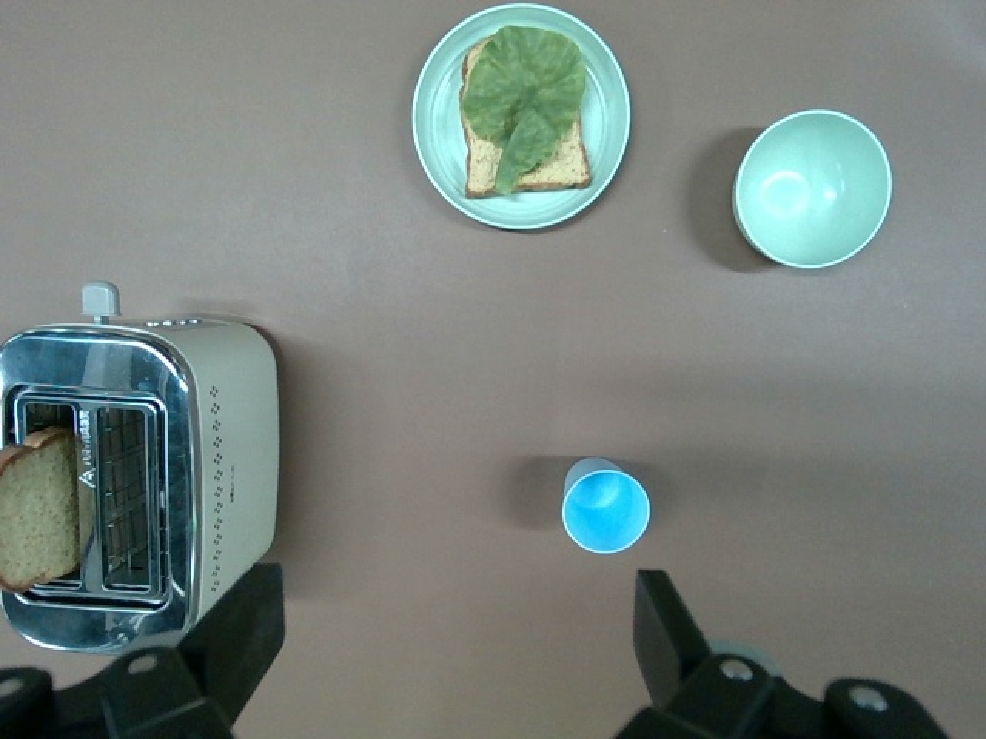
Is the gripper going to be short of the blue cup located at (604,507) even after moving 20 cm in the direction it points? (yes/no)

Yes

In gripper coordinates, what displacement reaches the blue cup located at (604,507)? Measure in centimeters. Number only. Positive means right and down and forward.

[11.5, 10.4, 41.8]

